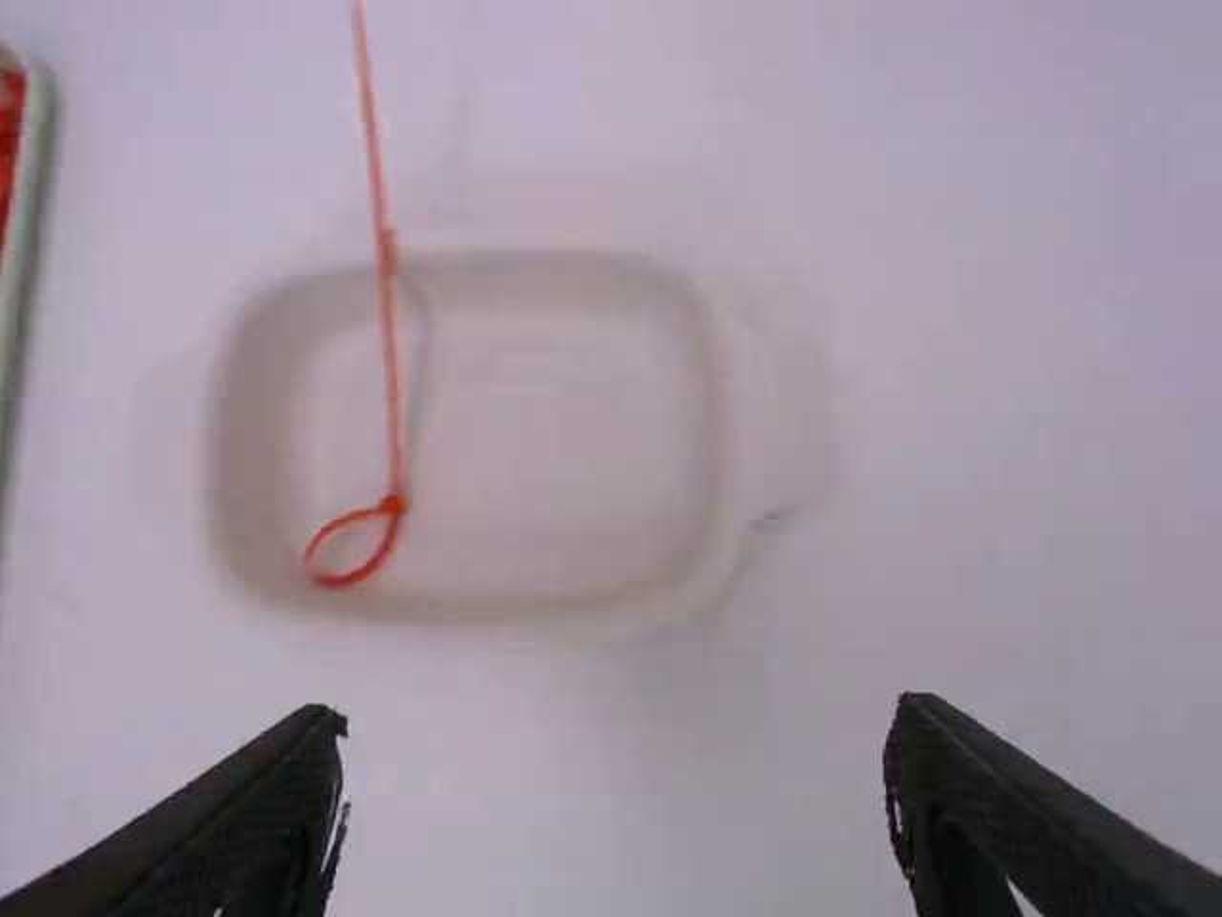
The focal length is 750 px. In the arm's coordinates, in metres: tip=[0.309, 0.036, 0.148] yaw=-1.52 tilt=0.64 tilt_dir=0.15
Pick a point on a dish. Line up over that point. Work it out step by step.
Dish: at (764, 438)
Spot straight below the gripper: (659, 652)
Error right in the image ≈ 0.038 m
Error up in the image ≈ 0.071 m
Image right, in the arm's axes = (cos(yaw), sin(yaw)) = (cos(-1.52), sin(-1.52)) = (0.051, -0.999)
Image up, in the arm's axes = (-sin(yaw), cos(yaw)) = (0.999, 0.051)
Move = error right × image right + error up × image up = 0.038 × (0.051, -0.999) + 0.071 × (0.999, 0.051) = (0.073, -0.034) m
Target = tip + move = (0.309, 0.036) + (0.073, -0.034) = (0.382, 0.002) m
Distance to move = √(0.073² + (-0.034)²) = 0.081 m
Lined up before moving (within 0.02 m)? 0.081 ≥ 0.02, so no
